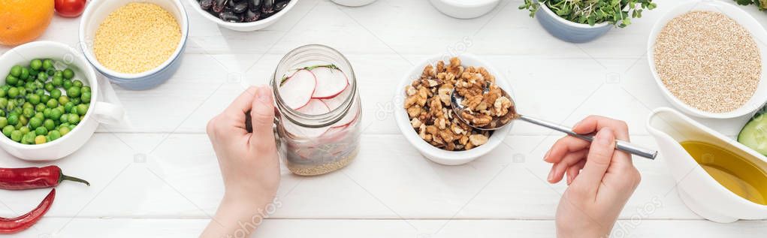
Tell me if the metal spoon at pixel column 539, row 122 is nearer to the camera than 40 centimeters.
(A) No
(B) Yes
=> (A) No
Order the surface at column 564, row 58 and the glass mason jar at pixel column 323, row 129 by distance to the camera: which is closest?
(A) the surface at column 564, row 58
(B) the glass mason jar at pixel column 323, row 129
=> (B) the glass mason jar at pixel column 323, row 129
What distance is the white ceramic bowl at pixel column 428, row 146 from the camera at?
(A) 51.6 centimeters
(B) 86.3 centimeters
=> (B) 86.3 centimeters
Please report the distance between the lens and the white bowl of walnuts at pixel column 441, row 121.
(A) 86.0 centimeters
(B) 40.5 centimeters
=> (A) 86.0 centimeters
